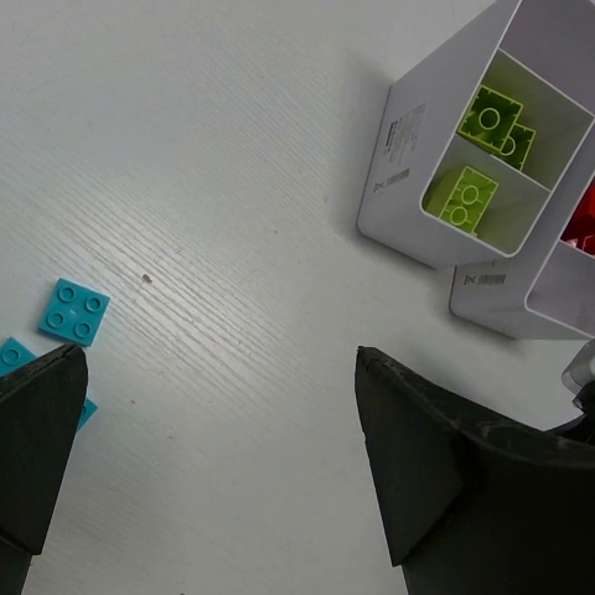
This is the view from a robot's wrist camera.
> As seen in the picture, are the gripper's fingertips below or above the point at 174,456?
above
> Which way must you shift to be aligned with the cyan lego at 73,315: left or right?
left
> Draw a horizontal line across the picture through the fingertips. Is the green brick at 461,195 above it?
yes
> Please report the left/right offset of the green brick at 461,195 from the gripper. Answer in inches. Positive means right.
+6.4
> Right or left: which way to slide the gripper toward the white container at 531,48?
right
